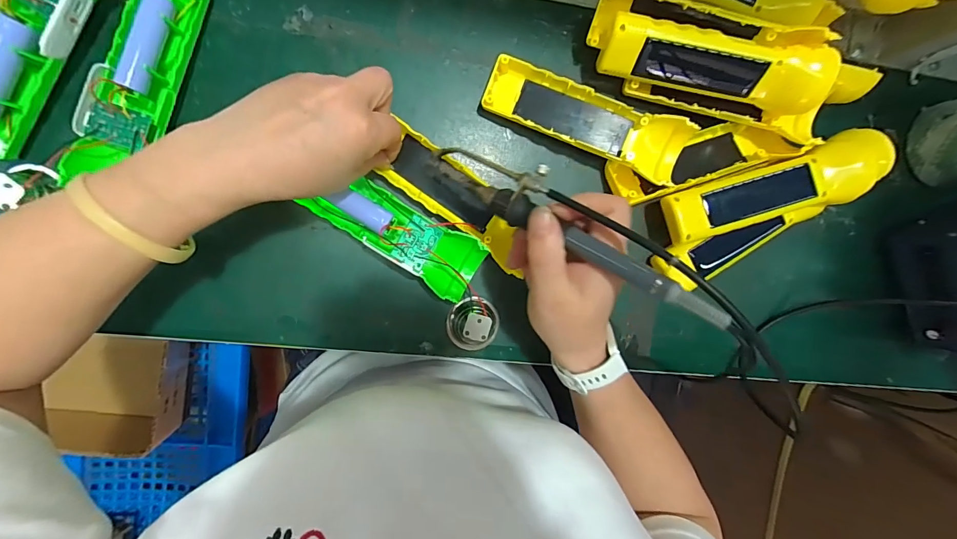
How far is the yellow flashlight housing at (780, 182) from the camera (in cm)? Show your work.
Edge pixels: (668, 231), (895, 149)
True span ≈ 19.8 cm
Apparent span = √((895 - 668)² + (231 - 149)²) = 241 px
Focal length ≈ 410 px
Depth = focal length × true span / apparent span = 410 × 19.8 / 241 = 33.7 cm
